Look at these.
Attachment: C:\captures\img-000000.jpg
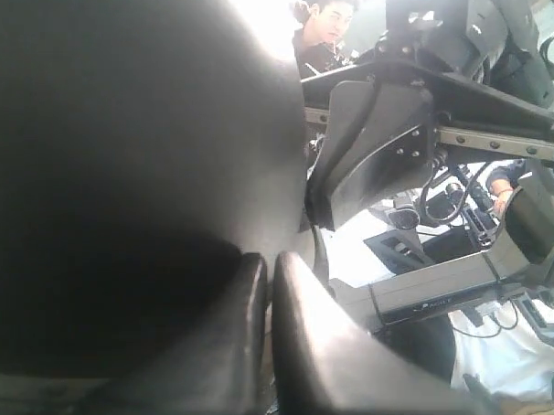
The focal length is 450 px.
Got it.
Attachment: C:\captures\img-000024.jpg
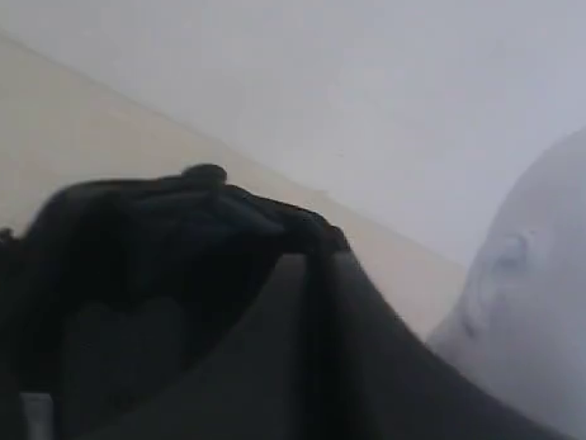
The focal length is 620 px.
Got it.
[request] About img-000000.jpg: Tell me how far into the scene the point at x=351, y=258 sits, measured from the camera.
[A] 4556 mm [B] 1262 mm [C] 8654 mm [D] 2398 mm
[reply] B
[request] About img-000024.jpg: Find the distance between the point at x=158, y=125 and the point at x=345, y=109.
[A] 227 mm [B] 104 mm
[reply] A
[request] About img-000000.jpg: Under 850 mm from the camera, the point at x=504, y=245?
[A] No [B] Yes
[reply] B
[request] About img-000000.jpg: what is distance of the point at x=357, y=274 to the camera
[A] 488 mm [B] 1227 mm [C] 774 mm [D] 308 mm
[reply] B
